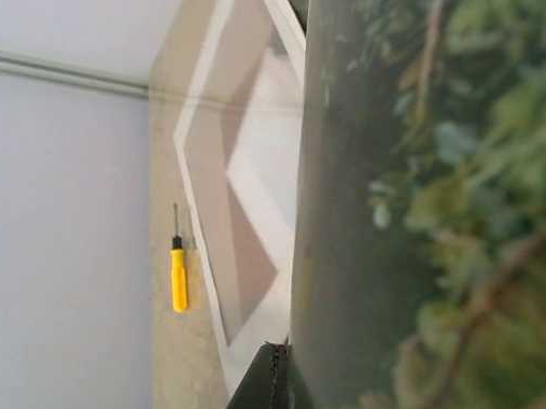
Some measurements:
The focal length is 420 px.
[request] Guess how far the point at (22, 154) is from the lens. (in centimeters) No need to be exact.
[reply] Estimated at 73 cm.
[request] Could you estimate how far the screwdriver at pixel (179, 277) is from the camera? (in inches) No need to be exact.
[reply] Maybe 22 in.
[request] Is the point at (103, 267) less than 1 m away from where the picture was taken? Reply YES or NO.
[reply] YES.
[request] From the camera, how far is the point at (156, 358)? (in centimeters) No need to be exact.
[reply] Approximately 67 cm.
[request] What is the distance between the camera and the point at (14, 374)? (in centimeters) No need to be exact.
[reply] Depth: 65 cm.
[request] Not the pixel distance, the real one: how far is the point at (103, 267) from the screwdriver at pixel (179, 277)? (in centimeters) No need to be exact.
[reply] approx 26 cm
